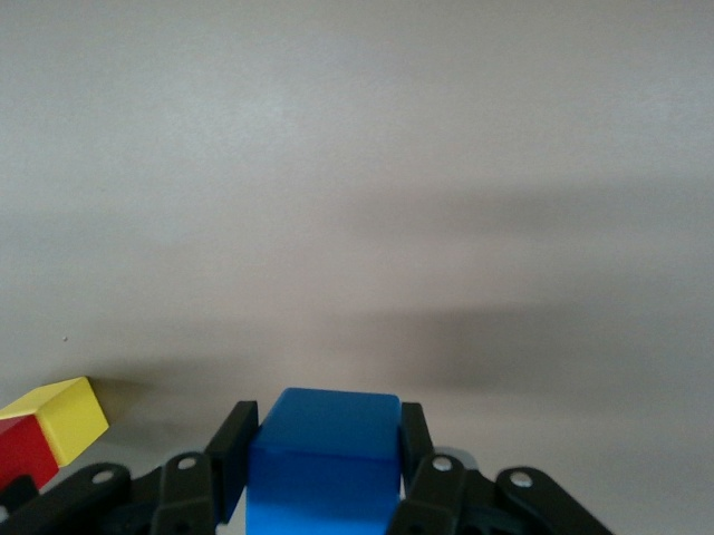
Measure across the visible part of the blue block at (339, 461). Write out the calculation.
True size ≈ 4.6 cm
Edge pixels: (249, 461), (399, 461)
Size in the image = 399 - 249 = 150 px
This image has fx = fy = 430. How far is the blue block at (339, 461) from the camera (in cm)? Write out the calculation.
Distance = focal length * true size / size in the image = 430 * 4.6 / 150 = 13.2 cm
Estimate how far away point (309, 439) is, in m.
0.134
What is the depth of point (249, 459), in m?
0.132
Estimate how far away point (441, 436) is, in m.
0.332
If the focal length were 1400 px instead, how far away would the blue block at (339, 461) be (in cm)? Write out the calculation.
Distance = focal length * true size / size in the image = 1400 * 4.6 / 150 = 42.9 cm
